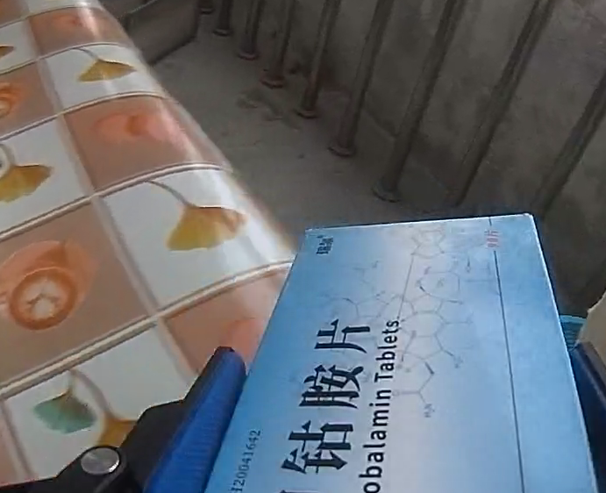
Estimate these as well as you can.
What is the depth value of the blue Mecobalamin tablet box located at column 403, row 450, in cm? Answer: Estimated at 8.8 cm.
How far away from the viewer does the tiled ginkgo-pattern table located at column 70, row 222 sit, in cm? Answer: Close to 30.9 cm.
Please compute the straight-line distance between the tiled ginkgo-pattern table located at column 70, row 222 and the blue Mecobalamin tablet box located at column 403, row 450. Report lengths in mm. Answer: roughly 278 mm
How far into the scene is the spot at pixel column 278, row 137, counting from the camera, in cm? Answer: Approximately 118.0 cm.
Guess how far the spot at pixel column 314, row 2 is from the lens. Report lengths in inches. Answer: It's about 44.0 in away.
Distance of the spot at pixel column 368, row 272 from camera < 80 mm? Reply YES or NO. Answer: NO.
